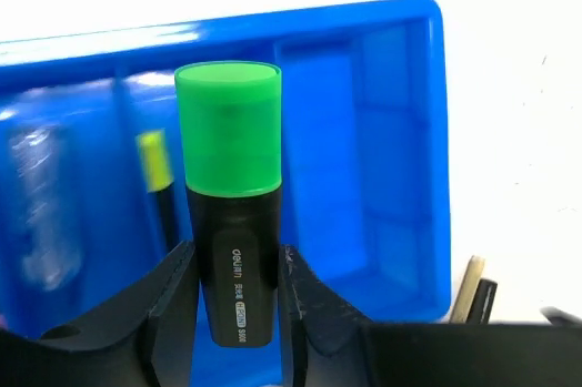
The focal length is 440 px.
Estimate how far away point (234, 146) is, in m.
0.109
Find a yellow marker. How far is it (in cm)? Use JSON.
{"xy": [150, 143], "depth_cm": 25.3}
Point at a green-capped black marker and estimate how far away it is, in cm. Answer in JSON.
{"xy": [227, 99], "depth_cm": 10.2}
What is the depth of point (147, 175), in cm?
25.8
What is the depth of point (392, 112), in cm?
28.2
